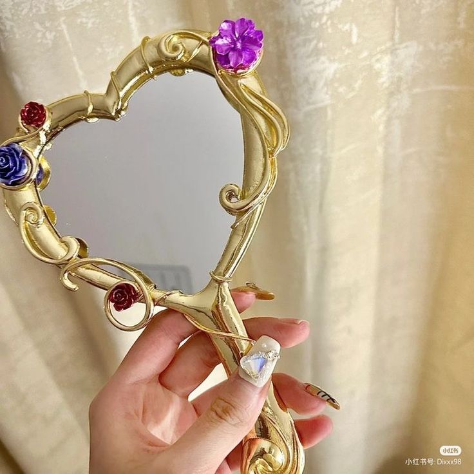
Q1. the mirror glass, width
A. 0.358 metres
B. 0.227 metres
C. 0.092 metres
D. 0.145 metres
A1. C

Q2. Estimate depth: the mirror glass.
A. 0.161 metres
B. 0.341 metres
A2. B

